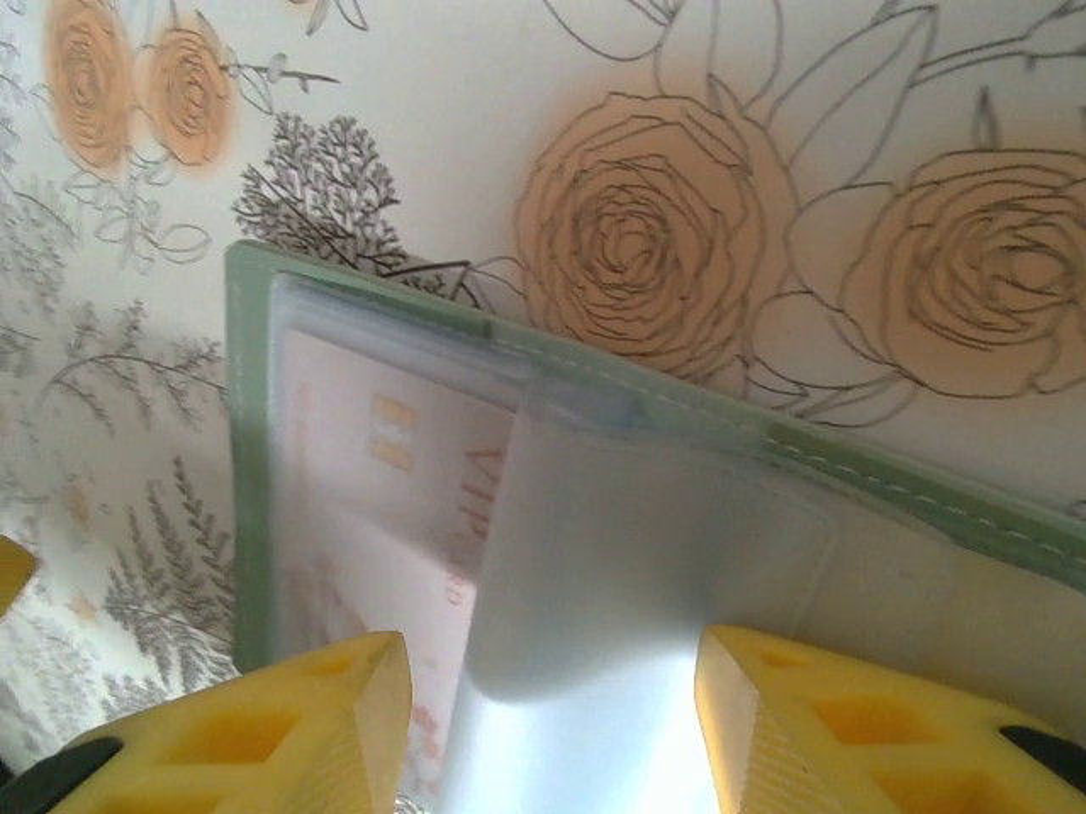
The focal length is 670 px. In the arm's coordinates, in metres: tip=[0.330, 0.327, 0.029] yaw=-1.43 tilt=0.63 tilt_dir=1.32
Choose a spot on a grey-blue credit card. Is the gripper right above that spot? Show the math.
Grey-blue credit card: at (647, 594)
Where the gripper would land: (574, 642)
Error right in the image ≈ 0.010 m
Error up in the image ≈ 0.009 m
Image right, in the arm's axes = (cos(yaw), sin(yaw)) = (cos(-1.43), sin(-1.43)) = (0.140, -0.990)
Image up, in the arm's axes = (-sin(yaw), cos(yaw)) = (0.990, 0.140)
Move = error right × image right + error up × image up = 0.010 × (0.140, -0.990) + 0.009 × (0.990, 0.140) = (0.010, -0.009) m
New position = tip + move = (0.330, 0.327) + (0.010, -0.009) = (0.340, 0.318) m
Distance to move = √(0.010² + (-0.009)²) = 0.013 m
Lined up (within 0.02 m)? 0.013 < 0.02, so yes
